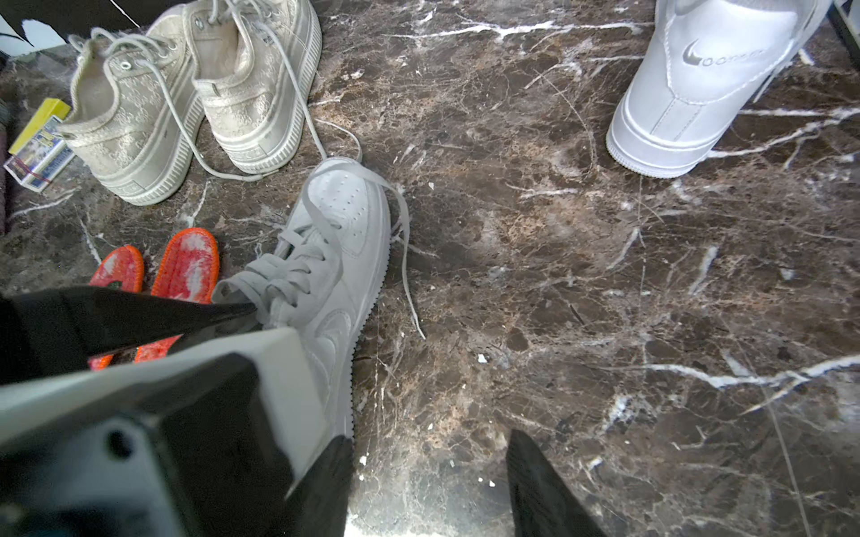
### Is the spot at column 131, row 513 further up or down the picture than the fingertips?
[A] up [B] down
B

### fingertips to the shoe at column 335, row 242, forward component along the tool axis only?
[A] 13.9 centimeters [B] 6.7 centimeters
A

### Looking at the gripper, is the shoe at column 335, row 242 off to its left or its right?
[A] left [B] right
A

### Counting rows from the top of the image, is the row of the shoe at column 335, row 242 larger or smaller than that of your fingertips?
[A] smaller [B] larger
A

